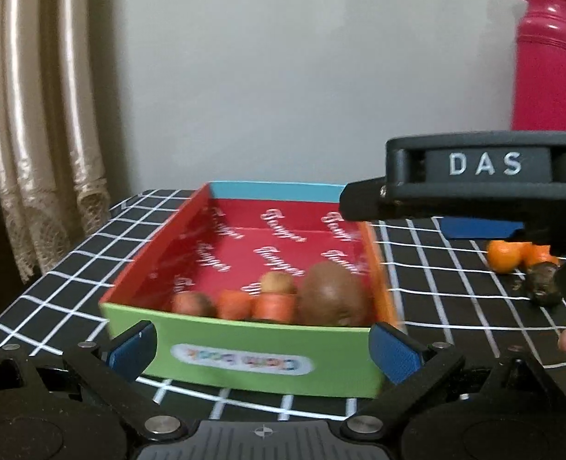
From where this photo was taken, how far away is pixel (182, 309), in inches? Answer in JSON.
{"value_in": 8.8}
Is it the case that pixel (452, 338) is closer to the camera than pixel (450, 105)? Answer in JSON.
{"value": true}
I want to know how far pixel (103, 76) is from the camera. Report lengths in inches. Answer in JSON.
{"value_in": 21.0}
From where this photo was taken, how far away is pixel (436, 270), in inches? Answer in JSON.
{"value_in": 12.9}
Could you estimate how far pixel (121, 221) is from the camera, in inches? Answer in JSON.
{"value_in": 17.0}
So how far away from us is pixel (228, 380) in this picture, in inches? Answer in JSON.
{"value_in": 7.5}
Between pixel (228, 380) and pixel (121, 221), how far is it, in inches? Answer in JSON.
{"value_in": 12.7}
